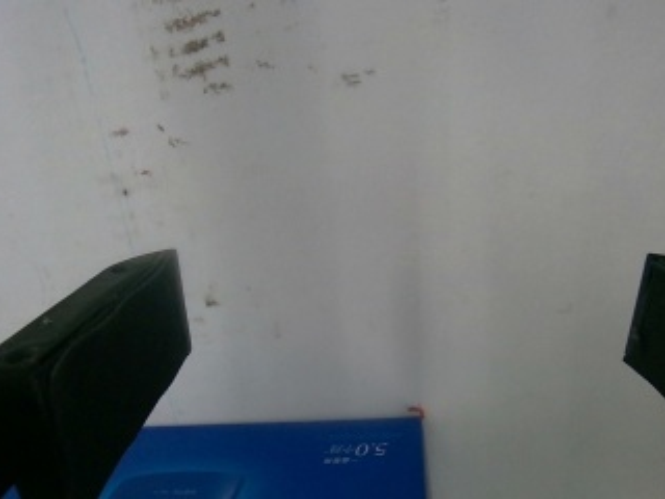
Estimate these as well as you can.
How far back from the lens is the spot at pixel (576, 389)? Its depth is about 24.3 cm.
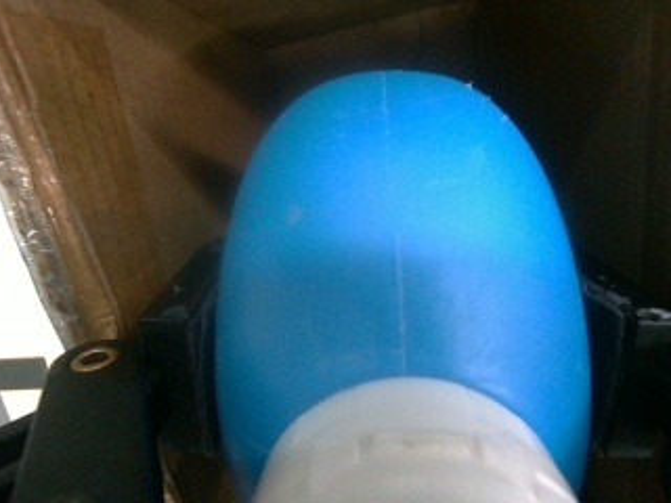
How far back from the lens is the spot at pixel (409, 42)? Its depth is about 19.6 cm.
